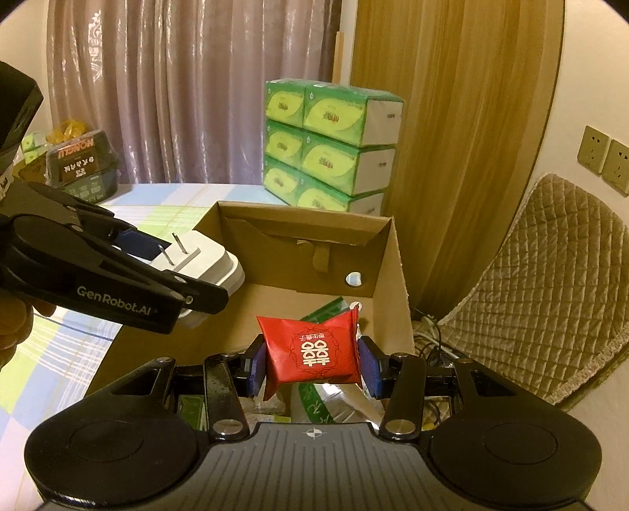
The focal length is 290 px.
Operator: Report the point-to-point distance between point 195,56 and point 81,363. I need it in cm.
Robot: 142.6
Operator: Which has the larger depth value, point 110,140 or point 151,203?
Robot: point 110,140
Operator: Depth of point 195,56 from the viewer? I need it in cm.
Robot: 106.1
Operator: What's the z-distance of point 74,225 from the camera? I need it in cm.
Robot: 11.1
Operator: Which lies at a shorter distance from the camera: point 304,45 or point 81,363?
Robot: point 81,363
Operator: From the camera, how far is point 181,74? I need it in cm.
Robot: 111.0
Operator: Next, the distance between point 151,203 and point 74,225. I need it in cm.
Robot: 54.6
